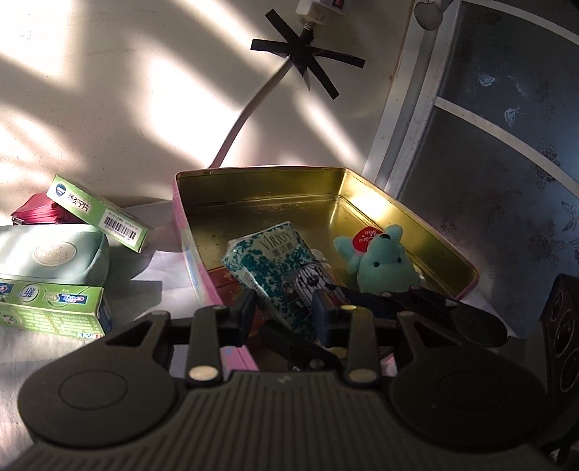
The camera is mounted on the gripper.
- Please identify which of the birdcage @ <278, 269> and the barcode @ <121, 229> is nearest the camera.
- The birdcage.
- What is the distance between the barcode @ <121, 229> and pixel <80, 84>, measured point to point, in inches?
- 8.1 in.
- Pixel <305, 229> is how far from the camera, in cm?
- 40.0 cm.
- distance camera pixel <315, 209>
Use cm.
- 45.3 cm.
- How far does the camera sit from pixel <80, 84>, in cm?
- 22.8 cm.
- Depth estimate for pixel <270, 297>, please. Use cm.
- 13.5 cm.
